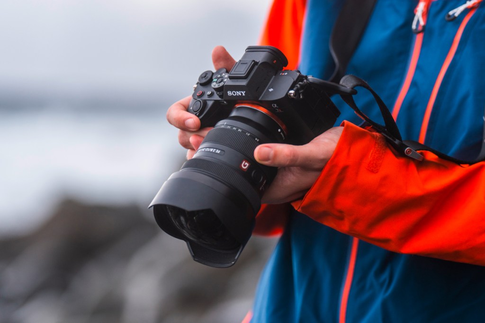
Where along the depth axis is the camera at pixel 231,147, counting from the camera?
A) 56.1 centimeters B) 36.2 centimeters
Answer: A) 56.1 centimeters
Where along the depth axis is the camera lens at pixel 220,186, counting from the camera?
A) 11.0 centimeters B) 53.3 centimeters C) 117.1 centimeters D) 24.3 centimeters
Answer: B) 53.3 centimeters
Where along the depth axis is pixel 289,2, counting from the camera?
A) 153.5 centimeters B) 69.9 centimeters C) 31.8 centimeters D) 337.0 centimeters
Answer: B) 69.9 centimeters
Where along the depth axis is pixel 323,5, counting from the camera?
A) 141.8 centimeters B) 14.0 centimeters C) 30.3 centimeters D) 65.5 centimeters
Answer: D) 65.5 centimeters
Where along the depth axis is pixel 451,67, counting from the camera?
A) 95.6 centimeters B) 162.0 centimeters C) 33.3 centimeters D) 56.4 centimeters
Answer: D) 56.4 centimeters
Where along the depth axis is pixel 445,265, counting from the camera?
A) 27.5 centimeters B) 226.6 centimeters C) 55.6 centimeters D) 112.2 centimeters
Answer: C) 55.6 centimeters
